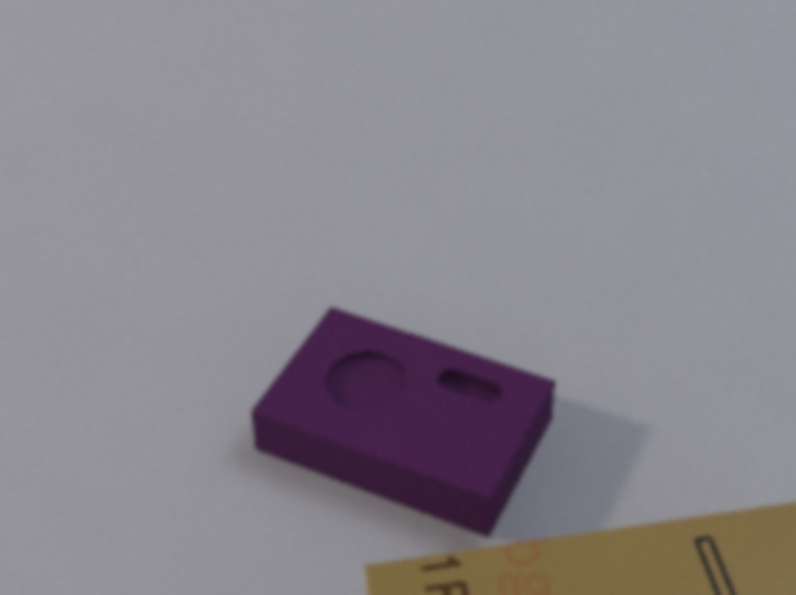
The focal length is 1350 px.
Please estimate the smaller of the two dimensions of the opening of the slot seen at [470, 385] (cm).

About 0.9 centimetres

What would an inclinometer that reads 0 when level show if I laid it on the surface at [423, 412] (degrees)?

About 0 deg

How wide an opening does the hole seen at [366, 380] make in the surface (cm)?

About 2.6 centimetres

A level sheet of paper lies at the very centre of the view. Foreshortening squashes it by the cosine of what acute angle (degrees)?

About 47 deg

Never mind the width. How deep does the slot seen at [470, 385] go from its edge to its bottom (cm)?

About 0.5 centimetres

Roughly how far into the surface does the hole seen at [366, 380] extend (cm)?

About 0.3 centimetres

